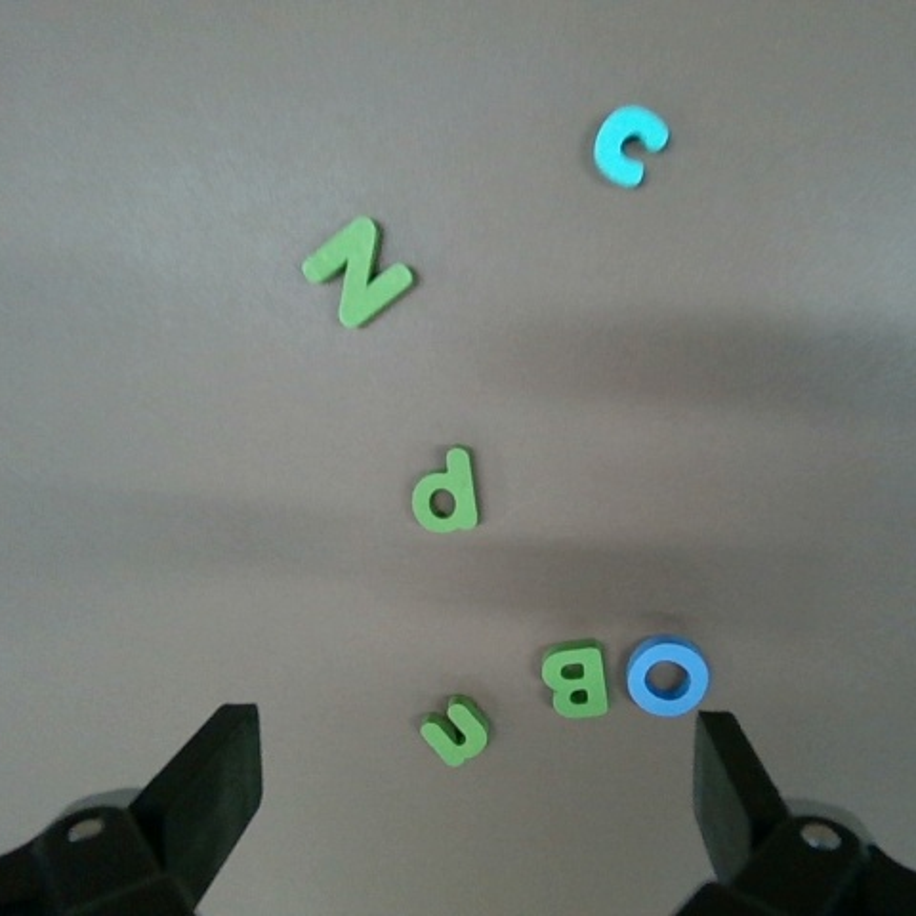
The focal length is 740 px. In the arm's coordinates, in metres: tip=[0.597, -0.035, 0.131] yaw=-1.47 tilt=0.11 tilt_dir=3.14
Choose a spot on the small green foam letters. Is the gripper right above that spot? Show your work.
Small green foam letters: pixel (451, 491)
Spot straight below the gripper: (502, 556)
Offset right in the image ≈ -0.019 m
Offset up in the image ≈ 0.029 m
Image right, in the arm's axes = (cos(yaw), sin(yaw)) = (cos(-1.47), sin(-1.47)) = (0.101, -0.995)
Image up, in the arm's axes = (-sin(yaw), cos(yaw)) = (0.995, 0.101)
Move = offset right × image right + offset up × image up = -0.019 × (0.101, -0.995) + 0.029 × (0.995, 0.101) = (0.027, 0.022) m
New position = tip + move = (0.597, -0.035) + (0.027, 0.022) = (0.624, -0.013) m
Distance to move = √(0.027² + 0.022²) = 0.035 m
Lined up (within 0.02 m)? 0.035 ≥ 0.02, so no
